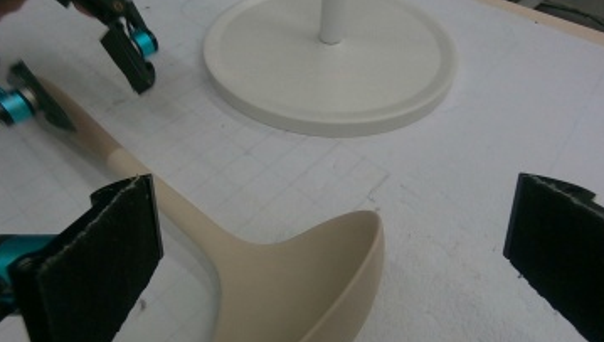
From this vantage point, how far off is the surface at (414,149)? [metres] 0.241
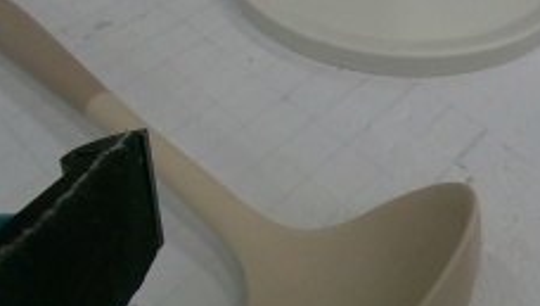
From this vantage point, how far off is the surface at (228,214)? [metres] 0.197
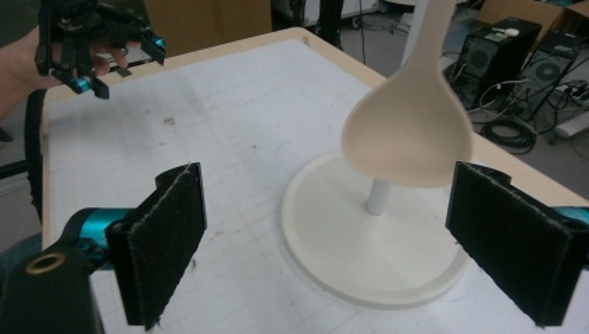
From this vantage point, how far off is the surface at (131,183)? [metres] 0.388
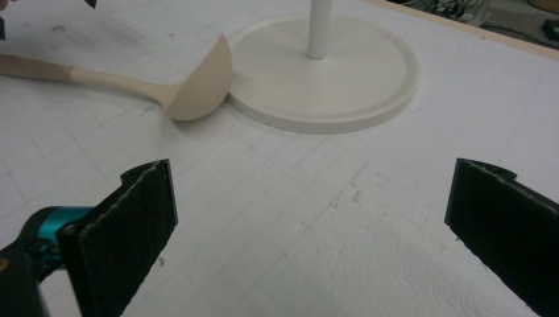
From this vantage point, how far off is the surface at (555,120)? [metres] 0.244
